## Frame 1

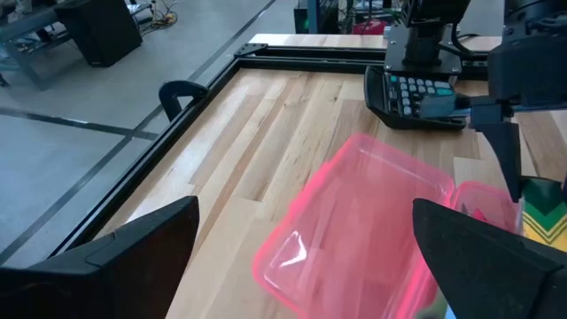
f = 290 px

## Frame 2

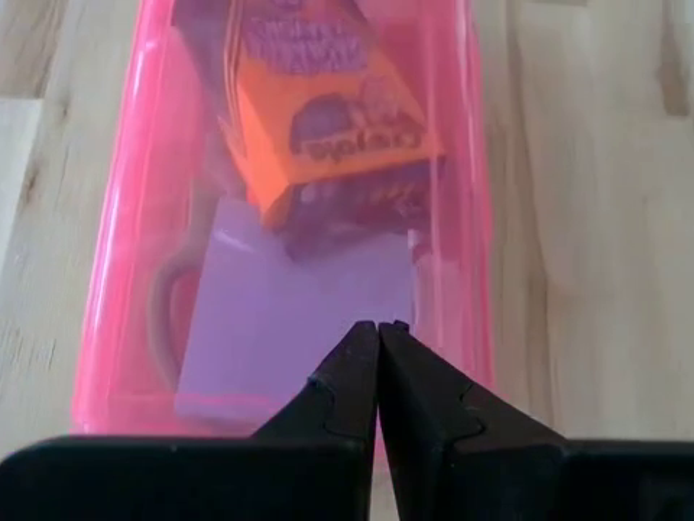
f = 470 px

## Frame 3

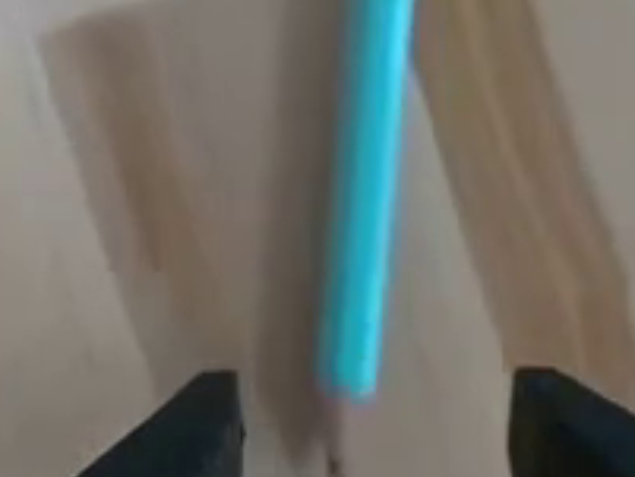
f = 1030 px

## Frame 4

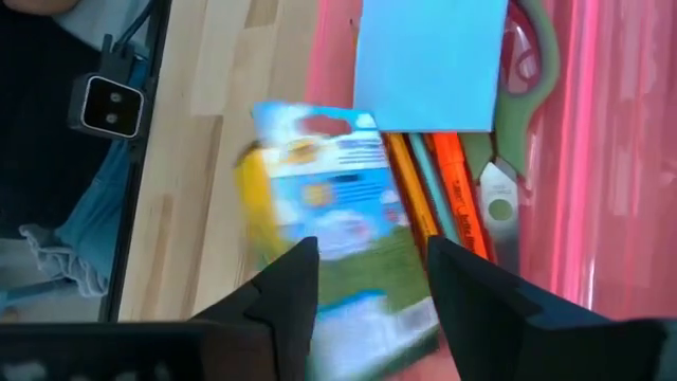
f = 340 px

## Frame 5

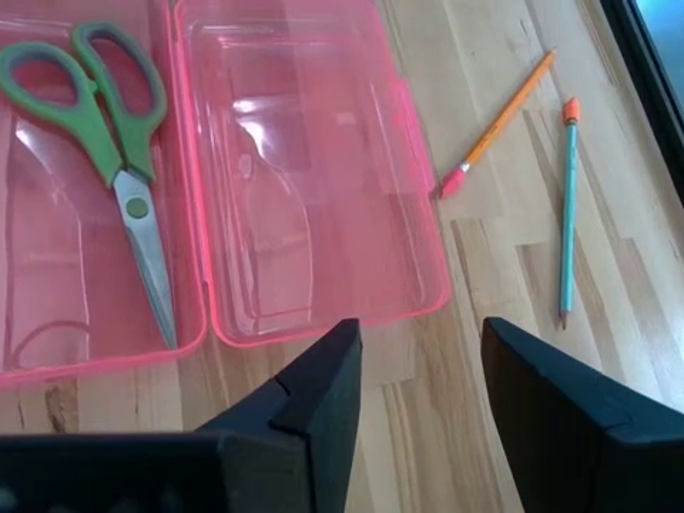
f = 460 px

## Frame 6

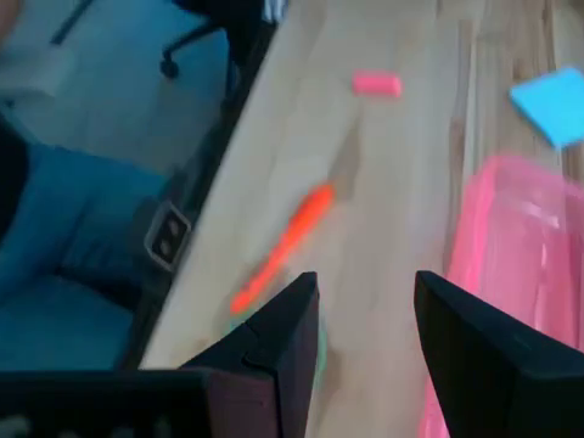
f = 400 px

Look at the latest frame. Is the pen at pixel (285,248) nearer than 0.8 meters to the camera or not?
Yes
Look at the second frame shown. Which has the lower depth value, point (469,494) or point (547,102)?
Point (469,494)
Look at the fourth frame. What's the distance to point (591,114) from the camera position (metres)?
0.16 meters
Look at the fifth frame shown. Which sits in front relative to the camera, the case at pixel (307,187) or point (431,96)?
The case at pixel (307,187)
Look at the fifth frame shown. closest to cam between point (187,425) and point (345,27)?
Point (187,425)
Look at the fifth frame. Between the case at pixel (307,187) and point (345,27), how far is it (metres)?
0.14 meters
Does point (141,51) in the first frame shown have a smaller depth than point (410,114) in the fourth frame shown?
No
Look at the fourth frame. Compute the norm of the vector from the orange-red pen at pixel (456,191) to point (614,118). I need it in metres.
0.08 meters
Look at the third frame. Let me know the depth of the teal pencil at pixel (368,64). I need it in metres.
0.13 meters
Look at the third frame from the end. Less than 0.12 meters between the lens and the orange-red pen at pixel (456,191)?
No
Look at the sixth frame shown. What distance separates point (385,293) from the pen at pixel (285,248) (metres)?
0.09 meters
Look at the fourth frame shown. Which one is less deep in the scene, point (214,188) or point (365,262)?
Point (365,262)
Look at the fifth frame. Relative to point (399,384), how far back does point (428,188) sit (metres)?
0.05 meters
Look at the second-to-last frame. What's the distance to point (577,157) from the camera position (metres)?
0.36 meters
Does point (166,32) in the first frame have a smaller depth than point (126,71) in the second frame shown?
No
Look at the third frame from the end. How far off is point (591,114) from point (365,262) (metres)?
0.13 meters
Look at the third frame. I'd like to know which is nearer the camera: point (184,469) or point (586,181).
Point (184,469)
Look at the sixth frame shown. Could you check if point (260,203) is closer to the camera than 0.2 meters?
No
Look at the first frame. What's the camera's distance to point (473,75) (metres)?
0.48 meters
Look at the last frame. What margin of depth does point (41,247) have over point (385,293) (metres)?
0.24 meters
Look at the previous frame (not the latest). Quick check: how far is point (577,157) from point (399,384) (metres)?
0.24 meters
